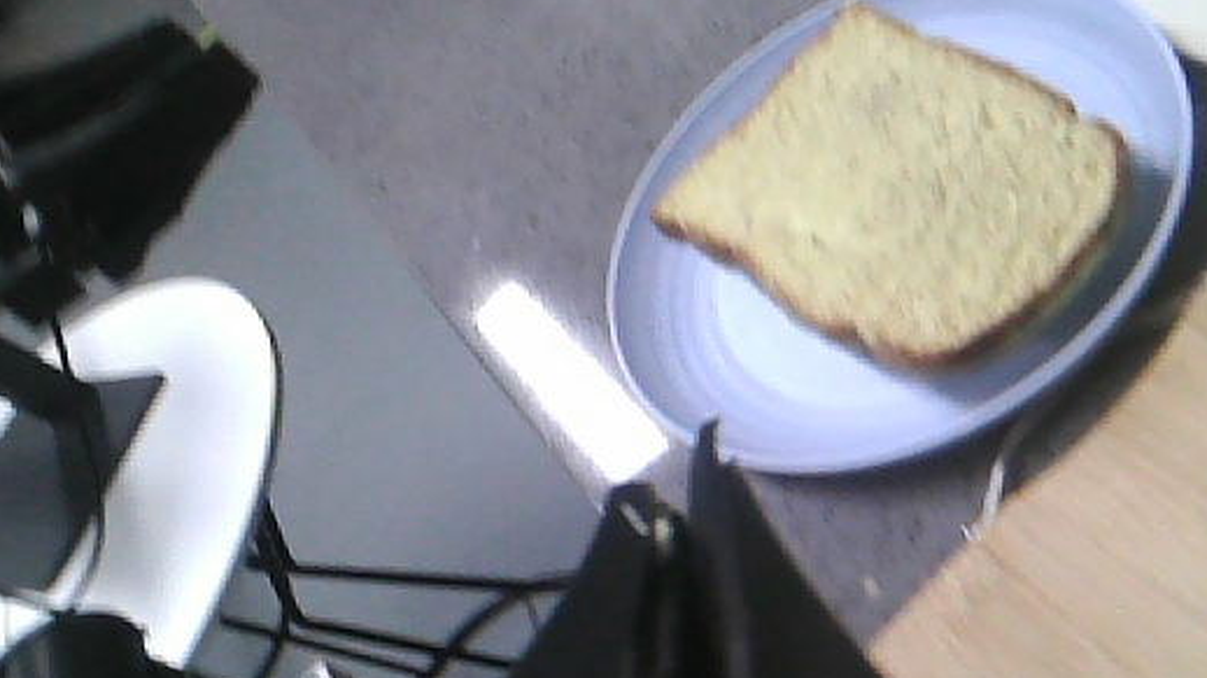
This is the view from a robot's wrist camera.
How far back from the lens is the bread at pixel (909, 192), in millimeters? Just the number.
360
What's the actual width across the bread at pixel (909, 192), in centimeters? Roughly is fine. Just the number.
10
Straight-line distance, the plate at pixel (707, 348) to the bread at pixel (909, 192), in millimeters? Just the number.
106
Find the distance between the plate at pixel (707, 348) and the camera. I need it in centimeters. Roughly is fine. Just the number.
43
